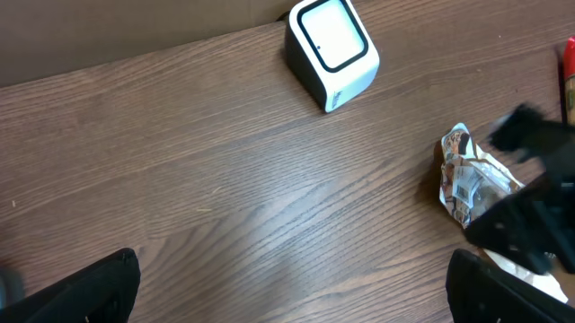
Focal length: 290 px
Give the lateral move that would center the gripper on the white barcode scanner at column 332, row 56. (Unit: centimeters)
right 5.3
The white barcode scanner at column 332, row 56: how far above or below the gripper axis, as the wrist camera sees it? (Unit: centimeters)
up 3.2
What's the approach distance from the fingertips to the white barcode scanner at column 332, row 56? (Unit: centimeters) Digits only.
30.2
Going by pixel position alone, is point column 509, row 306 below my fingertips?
yes
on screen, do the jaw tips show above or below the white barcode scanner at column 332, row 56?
below
